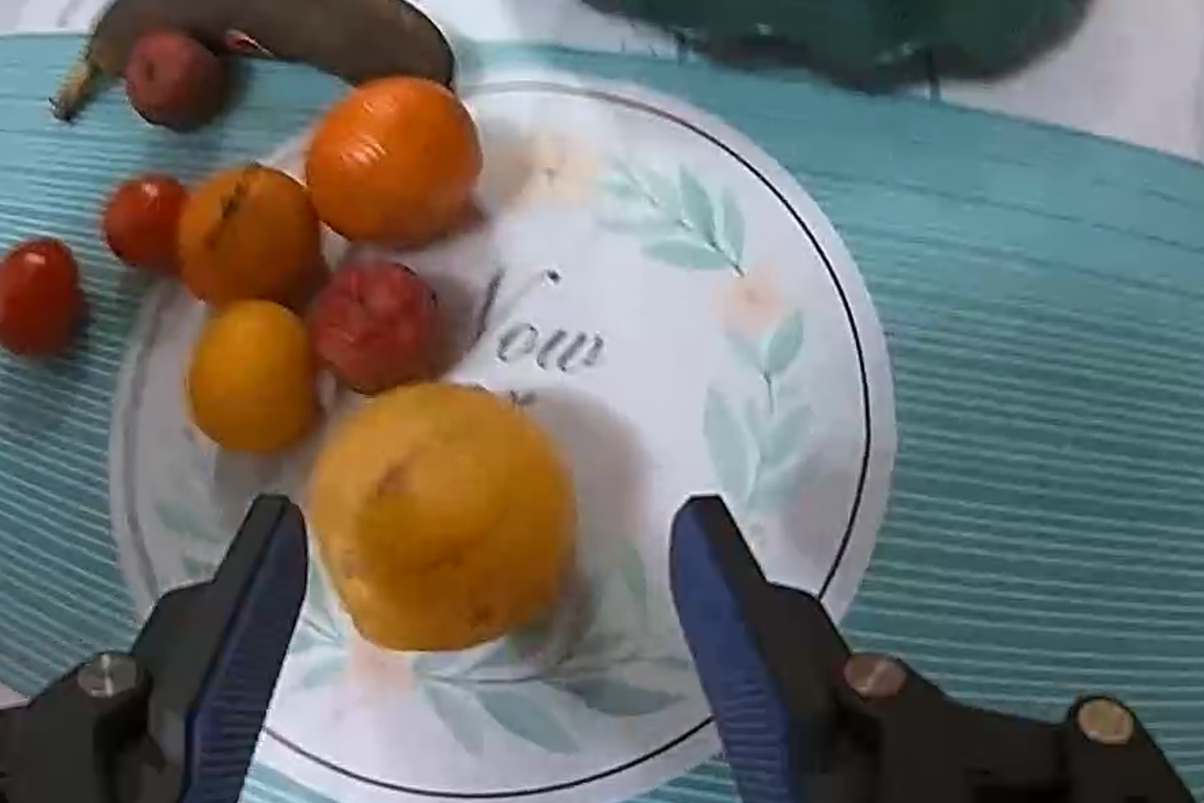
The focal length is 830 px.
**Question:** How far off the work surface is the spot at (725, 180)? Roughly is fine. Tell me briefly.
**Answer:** Its height is 0.00 meters.

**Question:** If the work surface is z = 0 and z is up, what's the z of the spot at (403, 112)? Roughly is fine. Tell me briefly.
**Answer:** It's 0.04 meters up.

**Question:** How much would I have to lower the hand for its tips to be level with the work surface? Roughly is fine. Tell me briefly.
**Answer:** The drop is 0.06 meters.

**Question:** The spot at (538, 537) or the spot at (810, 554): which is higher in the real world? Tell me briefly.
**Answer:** The spot at (538, 537) is higher.

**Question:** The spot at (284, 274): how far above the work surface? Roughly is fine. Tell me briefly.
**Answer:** It's 0.02 meters up.

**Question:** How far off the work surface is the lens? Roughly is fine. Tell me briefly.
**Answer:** It's 0.19 meters up.

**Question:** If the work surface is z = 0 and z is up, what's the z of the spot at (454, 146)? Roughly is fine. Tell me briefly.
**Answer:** Its height is 0.03 meters.

